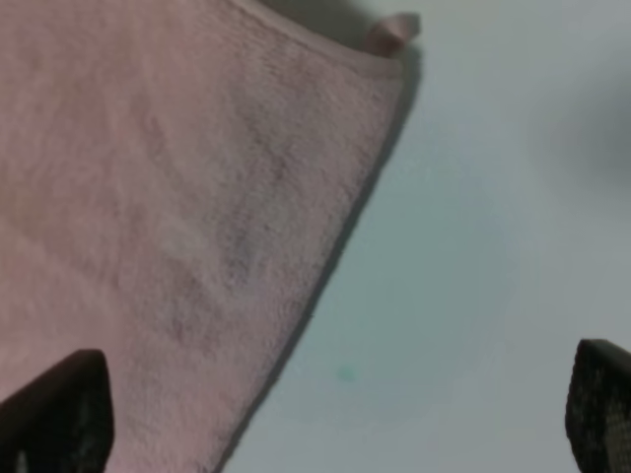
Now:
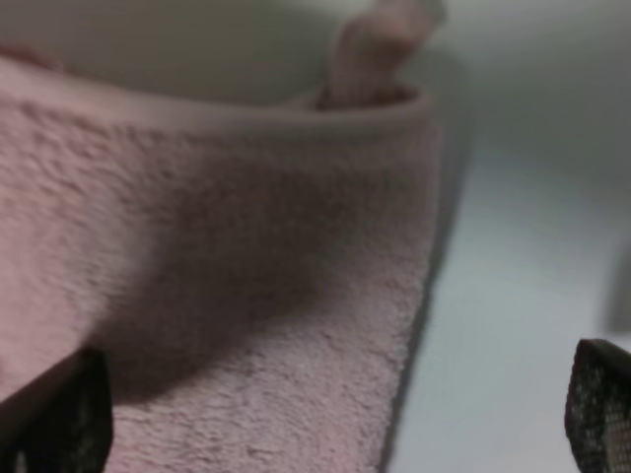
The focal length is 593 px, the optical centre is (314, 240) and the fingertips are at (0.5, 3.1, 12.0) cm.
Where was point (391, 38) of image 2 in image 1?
[393, 36]
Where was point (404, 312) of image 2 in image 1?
[362, 167]
